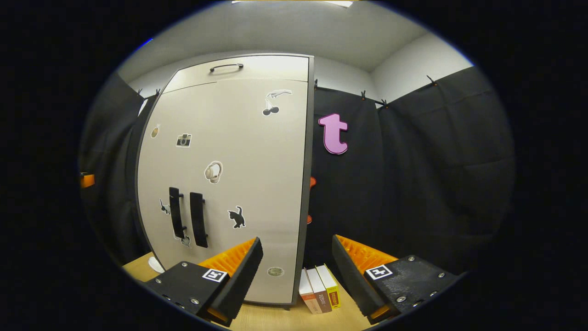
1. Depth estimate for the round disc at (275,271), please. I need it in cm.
28.3 cm.
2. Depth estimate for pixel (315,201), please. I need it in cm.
72.6 cm.
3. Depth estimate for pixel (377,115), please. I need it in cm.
81.4 cm.
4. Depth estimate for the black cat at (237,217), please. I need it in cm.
27.6 cm.
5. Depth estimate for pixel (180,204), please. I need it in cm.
25.4 cm.
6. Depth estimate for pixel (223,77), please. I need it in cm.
29.5 cm.
